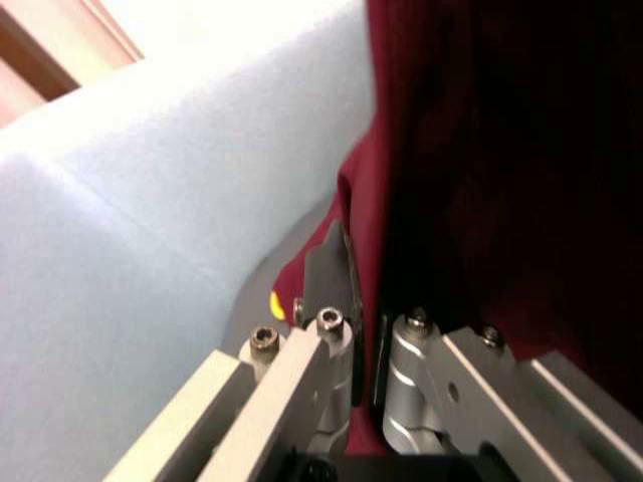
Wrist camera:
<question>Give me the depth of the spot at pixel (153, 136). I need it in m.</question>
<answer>0.432 meters</answer>
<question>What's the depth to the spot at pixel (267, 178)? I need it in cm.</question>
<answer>47.9 centimeters</answer>
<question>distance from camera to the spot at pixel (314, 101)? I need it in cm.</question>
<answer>42.8 centimeters</answer>
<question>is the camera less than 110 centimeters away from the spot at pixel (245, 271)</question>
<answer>Yep</answer>
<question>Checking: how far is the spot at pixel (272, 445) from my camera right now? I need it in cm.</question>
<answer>6.1 centimeters</answer>
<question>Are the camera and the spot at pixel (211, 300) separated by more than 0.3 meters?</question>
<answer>Yep</answer>
